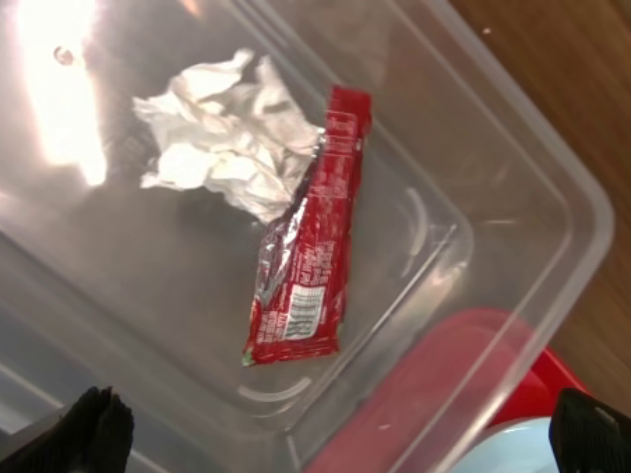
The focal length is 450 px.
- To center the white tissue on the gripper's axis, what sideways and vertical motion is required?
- 4.4 cm left, 3.2 cm up
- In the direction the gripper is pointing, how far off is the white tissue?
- 12.3 cm
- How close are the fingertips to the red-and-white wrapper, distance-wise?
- 12.4 cm
